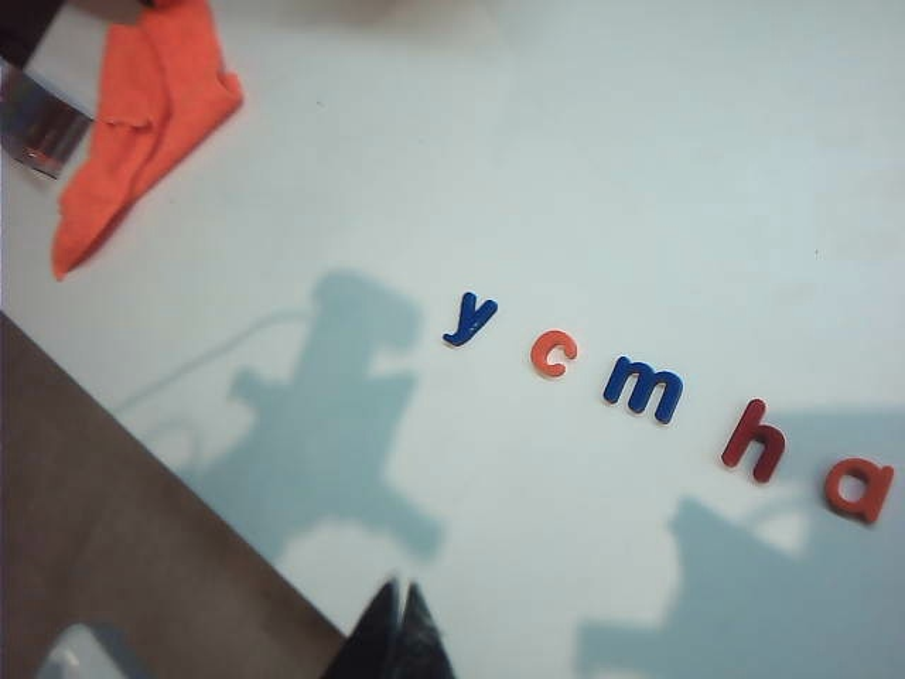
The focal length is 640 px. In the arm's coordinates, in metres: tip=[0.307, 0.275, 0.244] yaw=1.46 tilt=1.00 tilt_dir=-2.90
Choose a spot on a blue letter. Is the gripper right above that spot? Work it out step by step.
Blue letter: pixel (627, 368)
Where the gripper would land: (688, 587)
Gap right in the picture ~ -0.018 m
Gap up in the picture ~ 0.099 m
Picture right, in the arm's axes = (cos(yaw), sin(yaw)) = (cos(1.46), sin(1.46)) = (0.111, 0.994)
Picture up, in the arm's axes = (-sin(yaw), cos(yaw)) = (-0.994, 0.111)
Move = gap right * picture right + gap up * picture up = -0.018 * (0.111, 0.994) + 0.099 * (-0.994, 0.111) = (-0.100, -0.007) m
Goal = tip + move = (0.307, 0.275) + (-0.100, -0.007) = (0.207, 0.268) m
Distance to move = sqrt((-0.100)**2 + (-0.007)**2) = 0.100 m
Lined up (within 0.02 m)? 0.100 >= 0.02, so no
